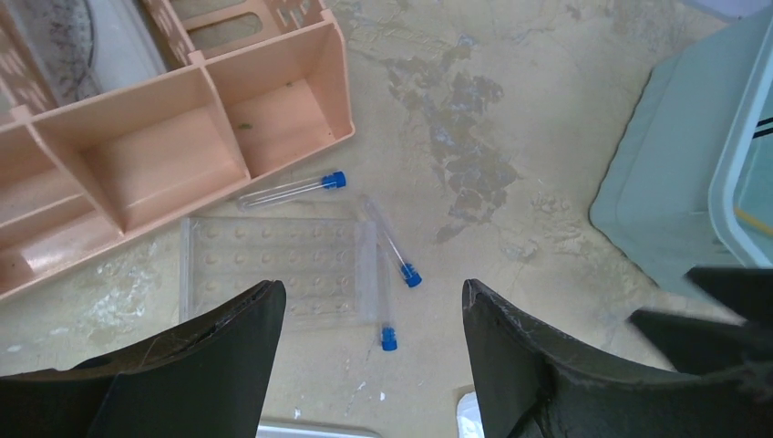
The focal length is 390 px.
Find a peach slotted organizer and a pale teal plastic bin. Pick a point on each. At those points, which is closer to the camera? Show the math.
Peach slotted organizer: at (124, 159), depth ≈ 23.9 cm
Pale teal plastic bin: at (685, 172), depth ≈ 33.8 cm
Depths: 23.9 < 33.8
Answer: peach slotted organizer
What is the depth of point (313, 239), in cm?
31.1
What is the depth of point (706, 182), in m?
0.315
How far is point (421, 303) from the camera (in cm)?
34.7
